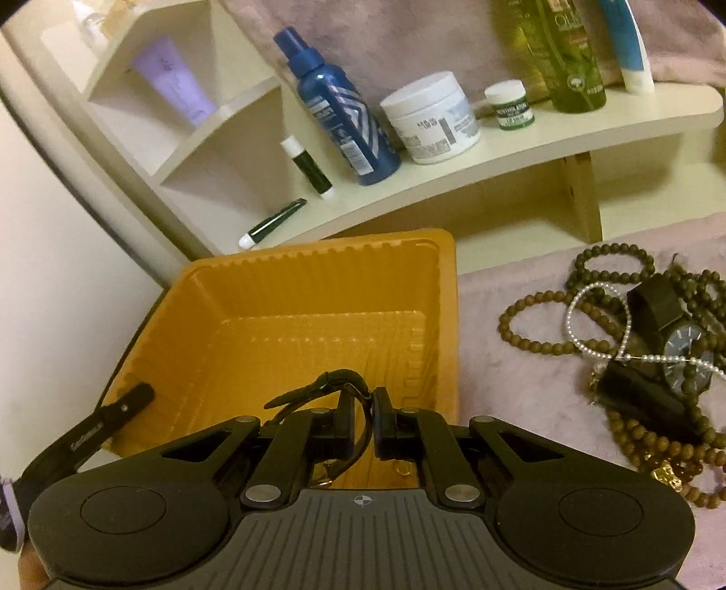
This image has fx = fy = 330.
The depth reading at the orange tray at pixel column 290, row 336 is 32.5 cm.
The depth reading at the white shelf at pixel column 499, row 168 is 19.9 cm.
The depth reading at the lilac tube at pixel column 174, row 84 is 21.8 cm.
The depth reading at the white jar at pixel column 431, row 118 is 20.5 cm.
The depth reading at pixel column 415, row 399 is 22.5 cm.
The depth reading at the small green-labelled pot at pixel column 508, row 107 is 19.6 cm.
